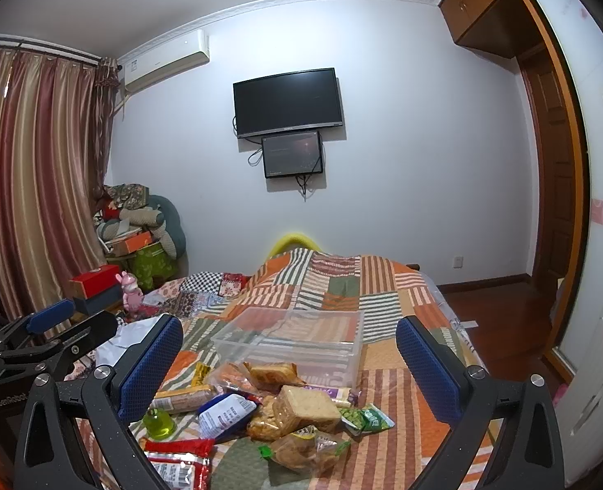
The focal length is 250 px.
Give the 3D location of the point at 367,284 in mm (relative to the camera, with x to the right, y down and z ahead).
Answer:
(223, 131, 827)

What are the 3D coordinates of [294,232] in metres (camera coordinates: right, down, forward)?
(-0.050, -0.091, 1.789)

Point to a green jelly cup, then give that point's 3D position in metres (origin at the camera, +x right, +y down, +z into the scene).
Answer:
(159,422), at (-0.195, 0.249, 0.247)

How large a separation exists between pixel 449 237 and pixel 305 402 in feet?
5.896

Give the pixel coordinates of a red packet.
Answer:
(177, 463)

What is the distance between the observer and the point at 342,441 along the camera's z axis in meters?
0.215

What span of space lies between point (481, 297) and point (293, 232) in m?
1.574

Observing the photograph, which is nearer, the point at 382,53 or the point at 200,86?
the point at 382,53

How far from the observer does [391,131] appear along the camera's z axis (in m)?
1.537

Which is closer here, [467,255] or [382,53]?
[382,53]

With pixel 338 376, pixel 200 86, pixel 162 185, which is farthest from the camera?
pixel 162 185

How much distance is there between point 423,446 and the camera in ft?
0.680

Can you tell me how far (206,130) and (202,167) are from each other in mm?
285

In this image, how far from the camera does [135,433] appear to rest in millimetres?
238

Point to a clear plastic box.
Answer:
(296,341)

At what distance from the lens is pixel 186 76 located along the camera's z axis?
1.566 meters

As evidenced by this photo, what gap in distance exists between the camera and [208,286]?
3.958 ft

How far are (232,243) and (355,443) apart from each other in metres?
1.746

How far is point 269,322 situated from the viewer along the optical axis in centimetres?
54.0

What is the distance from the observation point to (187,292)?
1.181 m
